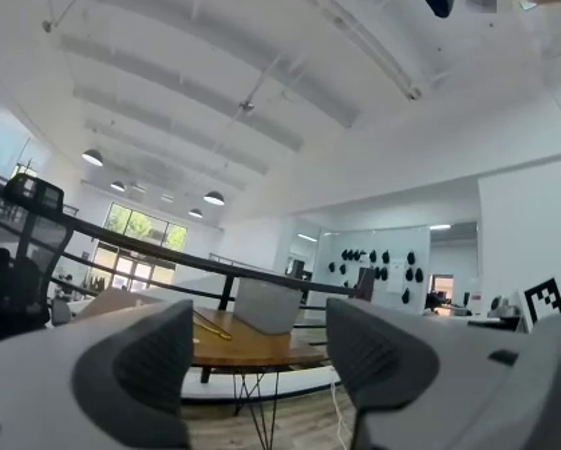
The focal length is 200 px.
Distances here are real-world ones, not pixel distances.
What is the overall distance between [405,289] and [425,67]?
3596 millimetres

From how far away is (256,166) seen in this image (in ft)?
17.30

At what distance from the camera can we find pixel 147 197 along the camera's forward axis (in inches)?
241.60

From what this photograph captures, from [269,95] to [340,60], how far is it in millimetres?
1341

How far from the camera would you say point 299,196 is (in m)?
3.88

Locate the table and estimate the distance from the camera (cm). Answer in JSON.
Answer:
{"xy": [248, 350], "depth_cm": 74.0}

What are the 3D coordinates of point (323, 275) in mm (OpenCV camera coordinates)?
(1127, 1325, 5243)

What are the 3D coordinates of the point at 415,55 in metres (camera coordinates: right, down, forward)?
(1.511, -1.753, 1.512)

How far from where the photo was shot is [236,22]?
1706 mm

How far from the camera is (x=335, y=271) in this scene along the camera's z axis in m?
5.06

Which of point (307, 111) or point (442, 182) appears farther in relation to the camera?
point (307, 111)

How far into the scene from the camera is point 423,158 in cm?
199.1

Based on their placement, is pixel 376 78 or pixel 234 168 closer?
pixel 376 78

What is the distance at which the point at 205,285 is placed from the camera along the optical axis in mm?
2594

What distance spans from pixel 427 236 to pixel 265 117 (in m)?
3.87

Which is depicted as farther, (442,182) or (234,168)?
(234,168)

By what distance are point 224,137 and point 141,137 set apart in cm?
255.0

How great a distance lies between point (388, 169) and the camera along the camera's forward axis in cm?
236.1
